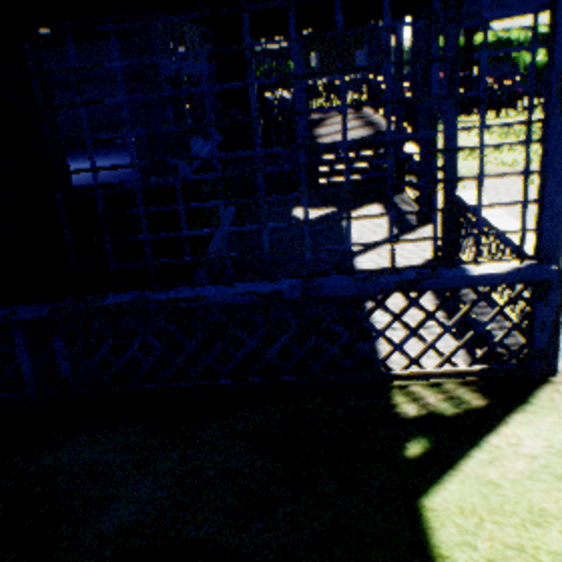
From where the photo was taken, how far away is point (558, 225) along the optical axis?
18.7ft

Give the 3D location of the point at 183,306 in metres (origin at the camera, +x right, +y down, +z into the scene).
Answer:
(-0.92, 0.25, 5.87)

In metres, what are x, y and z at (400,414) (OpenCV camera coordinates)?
(1.02, 1.20, 5.67)

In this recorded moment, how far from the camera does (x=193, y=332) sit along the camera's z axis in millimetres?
6848

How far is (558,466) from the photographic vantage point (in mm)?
4812

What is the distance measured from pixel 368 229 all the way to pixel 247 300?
642 centimetres

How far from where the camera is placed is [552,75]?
17.5 feet

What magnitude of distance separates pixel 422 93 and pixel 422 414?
7.03 m

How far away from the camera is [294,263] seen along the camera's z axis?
1029 centimetres

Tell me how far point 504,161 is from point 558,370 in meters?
11.9

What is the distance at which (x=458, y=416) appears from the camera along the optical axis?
5.58 metres

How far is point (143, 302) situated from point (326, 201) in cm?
879

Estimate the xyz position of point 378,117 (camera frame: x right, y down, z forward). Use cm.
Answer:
(295, -506, 2125)

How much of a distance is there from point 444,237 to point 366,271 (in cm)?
72

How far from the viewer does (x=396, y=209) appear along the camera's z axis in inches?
520

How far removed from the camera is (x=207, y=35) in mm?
9573

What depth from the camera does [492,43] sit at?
207 feet
